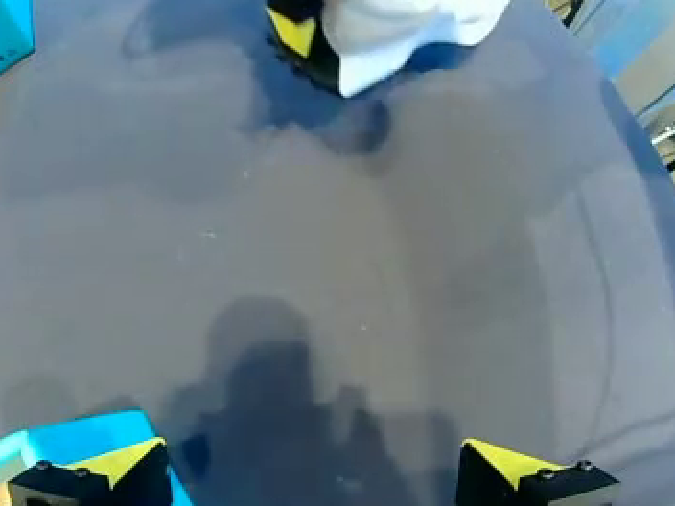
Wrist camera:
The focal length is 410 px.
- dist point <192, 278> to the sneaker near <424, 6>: 9.9 inches
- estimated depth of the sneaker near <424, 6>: 9.2 inches
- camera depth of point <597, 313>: 12.6 inches
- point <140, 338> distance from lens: 10.3 inches
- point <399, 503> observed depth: 9.9 inches
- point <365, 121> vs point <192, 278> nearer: Point <192, 278>
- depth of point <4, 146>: 11.3 inches
